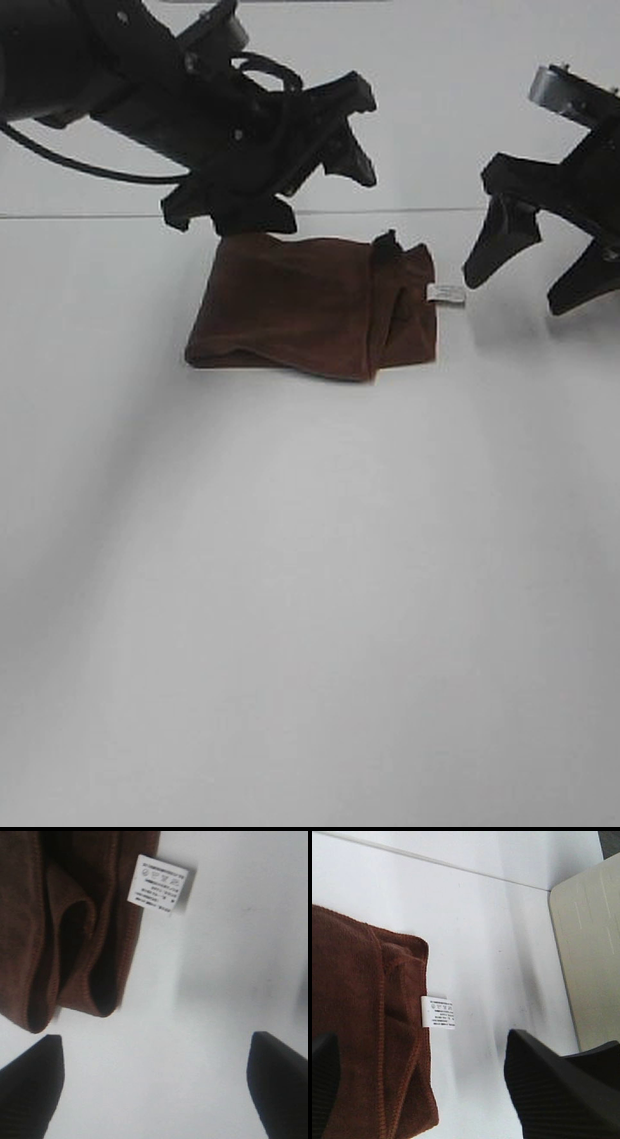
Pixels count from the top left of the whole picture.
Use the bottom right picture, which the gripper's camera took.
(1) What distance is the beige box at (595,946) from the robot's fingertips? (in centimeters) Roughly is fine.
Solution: That's about 33 centimeters.
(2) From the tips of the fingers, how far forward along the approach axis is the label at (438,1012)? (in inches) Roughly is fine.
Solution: About 5 inches.
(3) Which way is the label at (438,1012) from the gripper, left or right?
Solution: Right.
